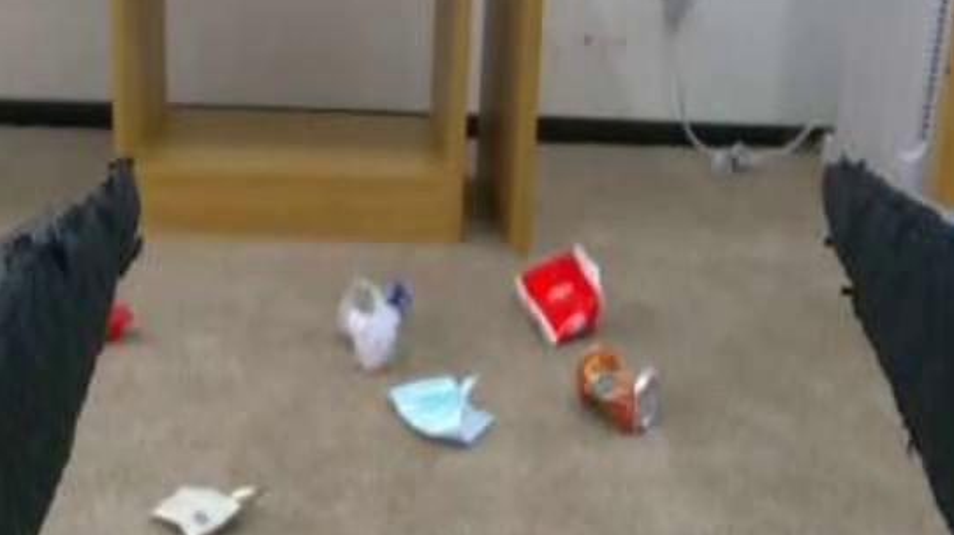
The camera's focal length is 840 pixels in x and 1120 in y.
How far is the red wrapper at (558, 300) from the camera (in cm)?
115.6
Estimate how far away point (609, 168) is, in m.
1.900
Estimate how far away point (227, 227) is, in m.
1.394
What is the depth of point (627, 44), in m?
2.034
